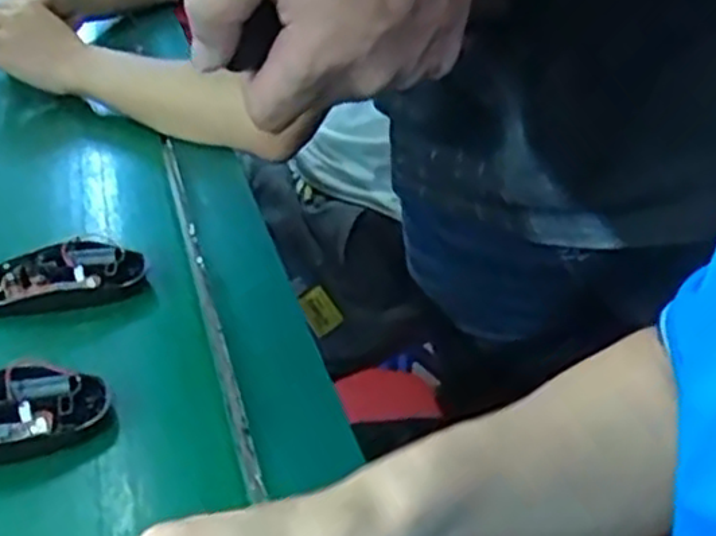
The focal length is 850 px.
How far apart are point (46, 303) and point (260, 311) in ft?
0.447

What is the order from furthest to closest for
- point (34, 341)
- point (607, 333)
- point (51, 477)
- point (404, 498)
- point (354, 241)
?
point (354, 241) → point (607, 333) → point (34, 341) → point (51, 477) → point (404, 498)

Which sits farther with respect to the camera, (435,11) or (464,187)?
(464,187)

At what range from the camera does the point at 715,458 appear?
0.869ft

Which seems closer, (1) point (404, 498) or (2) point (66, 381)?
(1) point (404, 498)

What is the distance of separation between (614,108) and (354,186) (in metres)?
0.537

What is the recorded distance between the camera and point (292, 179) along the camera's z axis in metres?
0.972

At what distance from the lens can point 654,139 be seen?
0.464 m

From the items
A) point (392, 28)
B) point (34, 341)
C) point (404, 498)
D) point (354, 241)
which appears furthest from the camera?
point (354, 241)

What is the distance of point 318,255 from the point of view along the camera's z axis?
930mm

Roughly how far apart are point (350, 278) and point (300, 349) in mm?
404

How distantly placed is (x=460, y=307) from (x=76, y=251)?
0.317 metres

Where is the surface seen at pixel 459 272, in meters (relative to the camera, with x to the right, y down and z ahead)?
(0.082, 0.004, 0.693)

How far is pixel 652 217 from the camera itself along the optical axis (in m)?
0.507

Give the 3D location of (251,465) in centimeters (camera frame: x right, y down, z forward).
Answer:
(-5.5, 10.0, 43.2)

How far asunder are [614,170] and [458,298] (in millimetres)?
245

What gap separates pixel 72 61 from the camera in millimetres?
806

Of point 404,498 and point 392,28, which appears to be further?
point 392,28

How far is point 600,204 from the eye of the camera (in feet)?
1.680

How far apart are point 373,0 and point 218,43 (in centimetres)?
6.3

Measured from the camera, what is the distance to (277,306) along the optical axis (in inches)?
22.21

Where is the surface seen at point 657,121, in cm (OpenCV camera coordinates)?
(15.7, -7.7, 45.6)

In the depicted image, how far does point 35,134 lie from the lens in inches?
30.50
